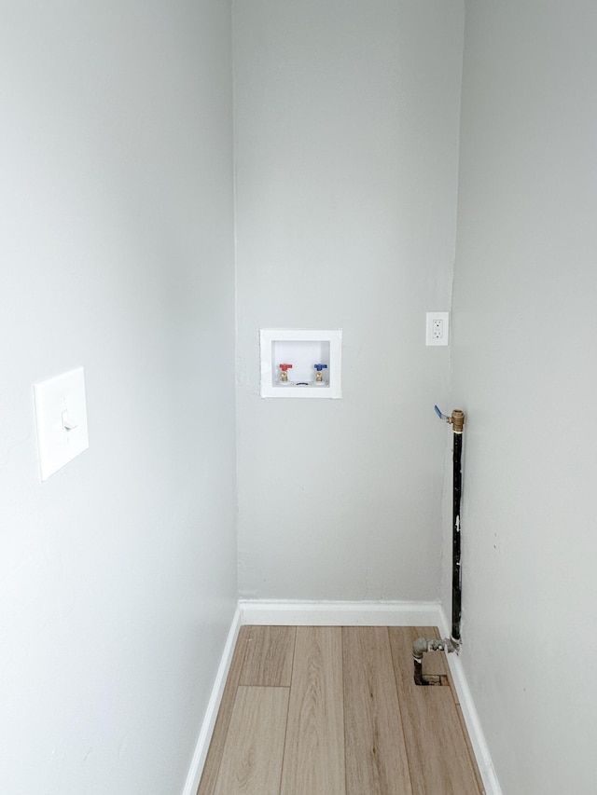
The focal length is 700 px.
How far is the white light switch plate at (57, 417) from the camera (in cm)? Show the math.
Edges: (82, 368), (43, 480)
Physical size ≈ 15.5 cm
Apparent size = √((82 - 43)² + (480 - 368)²) = 119 px
Depth = focal length · physical size / apparent size = 700 · 15.5 / 119 = 91.2 cm
